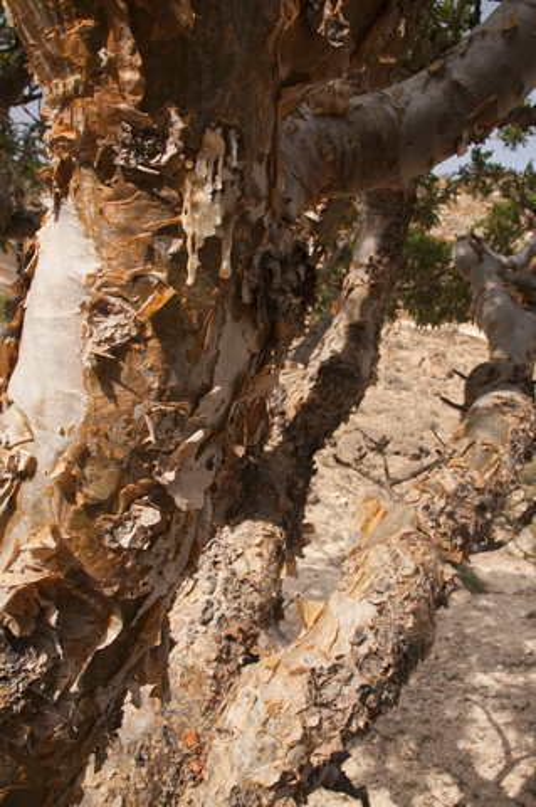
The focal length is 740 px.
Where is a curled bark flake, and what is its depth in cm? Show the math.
Position in the image: (110, 325)
Endpoints: (98, 355), (120, 298)
Size in the image = √((120 - 98)² + (355 - 298)²) = 61 px
Actual size ≈ 5.0 cm
Distance from the camera = focal length × actual size / size in the image = 740 × 5.0 / 61 = 60.7 cm
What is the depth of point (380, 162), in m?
0.742
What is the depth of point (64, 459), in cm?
61.3
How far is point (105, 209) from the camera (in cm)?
60.8
